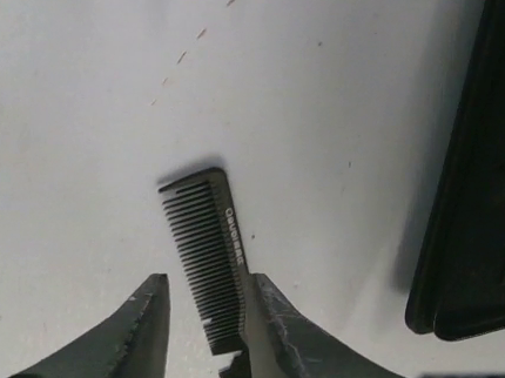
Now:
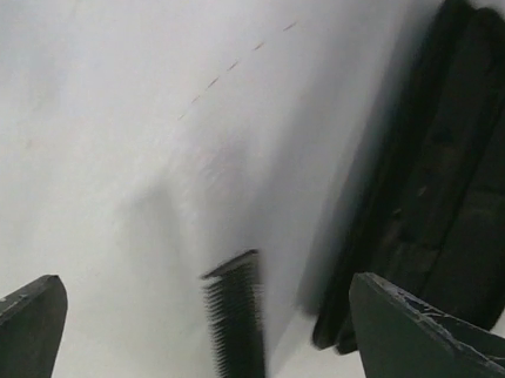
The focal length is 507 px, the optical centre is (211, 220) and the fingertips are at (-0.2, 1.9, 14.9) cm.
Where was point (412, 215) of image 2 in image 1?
out of view
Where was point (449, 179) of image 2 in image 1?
out of view
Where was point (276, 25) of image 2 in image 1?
out of view
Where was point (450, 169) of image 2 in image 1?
out of view
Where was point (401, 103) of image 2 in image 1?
[478, 24]
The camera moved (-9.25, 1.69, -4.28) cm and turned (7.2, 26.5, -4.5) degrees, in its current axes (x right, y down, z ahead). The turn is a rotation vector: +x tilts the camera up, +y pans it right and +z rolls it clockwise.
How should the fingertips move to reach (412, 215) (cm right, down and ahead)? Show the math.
In image 1: out of view, so can't triangulate
Depth: about 33.0 cm
Right of the camera = (x - centre x) * depth / focal length = (412 - 211) * 33.0 / 507 = 13.1 cm
Down from the camera = (y - centre y) * depth / focal length = (215 - 220) * 33.0 / 507 = -0.3 cm
Offset = (right, down, depth) - fingertips = (13.1, -0.3, 33.0) - (-0.2, 1.9, 14.9) = (13.3, -2.2, 18.1) cm
Would closing now pinch that exact spot? no
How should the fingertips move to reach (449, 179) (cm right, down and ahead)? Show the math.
In image 1: out of view, so can't triangulate
Depth: about 34.4 cm
Right of the camera = (x - centre x) * depth / focal length = (449 - 211) * 34.4 / 507 = 16.1 cm
Down from the camera = (y - centre y) * depth / focal length = (179 - 220) * 34.4 / 507 = -2.8 cm
Offset = (right, down, depth) - fingertips = (16.1, -2.8, 34.4) - (-0.2, 1.9, 14.9) = (16.3, -4.7, 19.5) cm
Would closing now pinch that exact spot? no
